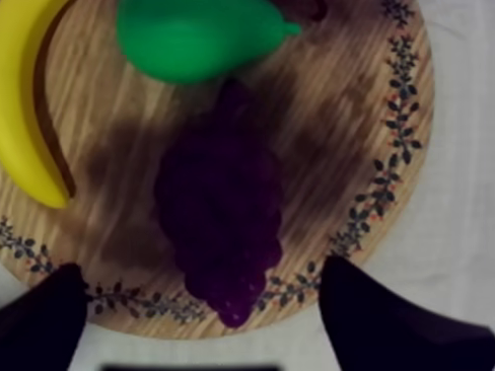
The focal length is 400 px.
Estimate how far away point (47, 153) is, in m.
0.198
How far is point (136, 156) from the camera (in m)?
0.217
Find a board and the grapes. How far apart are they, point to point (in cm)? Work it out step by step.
Board: at (344, 112), depth: about 21.5 cm
Grapes: at (220, 208), depth: about 18.0 cm
Difference across the image: about 8.8 cm
Depth difference = 21.5 - 18.0 = 3.5 cm
Total distance = sqrt(difference across the image^2 + depth difference^2) = sqrt(8.8^2 + 3.5^2) = 9.5 cm
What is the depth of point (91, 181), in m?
0.218
